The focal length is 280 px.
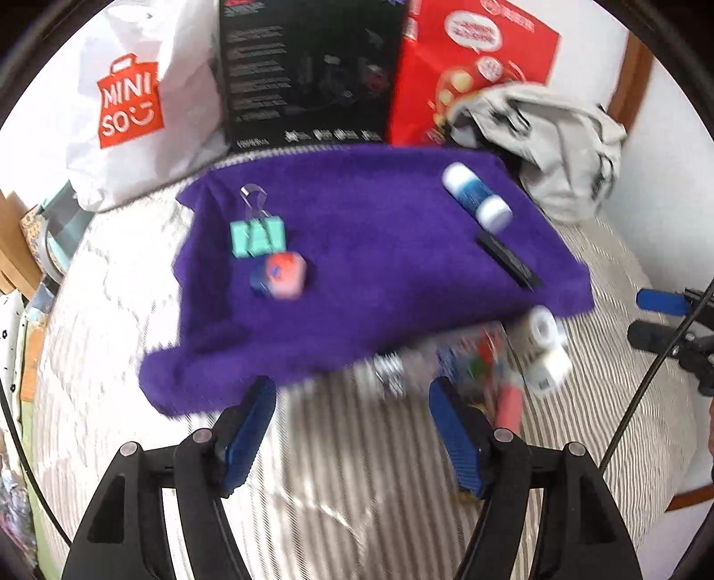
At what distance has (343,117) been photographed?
28.7cm

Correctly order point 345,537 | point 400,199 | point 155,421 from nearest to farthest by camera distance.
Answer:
1. point 345,537
2. point 155,421
3. point 400,199

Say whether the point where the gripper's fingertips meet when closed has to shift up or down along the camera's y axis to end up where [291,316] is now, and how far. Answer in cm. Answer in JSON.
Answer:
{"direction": "up", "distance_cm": 3.0}

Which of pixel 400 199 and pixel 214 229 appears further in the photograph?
pixel 400 199

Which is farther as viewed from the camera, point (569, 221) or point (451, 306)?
point (569, 221)

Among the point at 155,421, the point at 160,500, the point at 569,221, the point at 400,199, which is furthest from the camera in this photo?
the point at 569,221

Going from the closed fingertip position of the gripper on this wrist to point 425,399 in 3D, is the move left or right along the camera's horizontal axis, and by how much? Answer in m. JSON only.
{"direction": "right", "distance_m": 0.047}

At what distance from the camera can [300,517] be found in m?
0.125

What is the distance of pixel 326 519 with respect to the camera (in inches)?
4.94

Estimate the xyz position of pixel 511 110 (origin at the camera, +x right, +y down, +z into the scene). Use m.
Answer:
(0.180, -0.227, 0.211)

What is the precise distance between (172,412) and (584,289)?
0.341 m

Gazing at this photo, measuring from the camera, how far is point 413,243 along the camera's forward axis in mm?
229

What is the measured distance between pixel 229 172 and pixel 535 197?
1.231ft

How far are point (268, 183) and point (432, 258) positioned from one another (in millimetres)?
174

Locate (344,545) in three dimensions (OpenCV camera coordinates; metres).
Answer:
(-0.005, 0.139, 0.117)

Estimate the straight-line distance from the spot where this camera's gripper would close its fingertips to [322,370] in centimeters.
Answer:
3.0

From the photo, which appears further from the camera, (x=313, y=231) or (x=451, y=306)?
(x=313, y=231)

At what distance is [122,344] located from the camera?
0.545 feet

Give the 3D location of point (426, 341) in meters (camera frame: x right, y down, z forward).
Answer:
(0.042, 0.019, 0.152)

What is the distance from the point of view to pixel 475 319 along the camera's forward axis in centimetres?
16.2

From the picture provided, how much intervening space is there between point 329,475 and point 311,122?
0.368 m

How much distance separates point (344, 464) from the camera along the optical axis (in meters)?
0.144

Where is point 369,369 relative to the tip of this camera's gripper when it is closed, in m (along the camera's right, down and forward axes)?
(0.011, 0.004, 0.045)

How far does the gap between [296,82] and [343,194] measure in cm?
16.3

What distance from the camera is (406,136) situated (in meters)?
0.309

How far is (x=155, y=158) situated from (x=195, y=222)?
14.4 centimetres

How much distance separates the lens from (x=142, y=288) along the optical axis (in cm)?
19.3
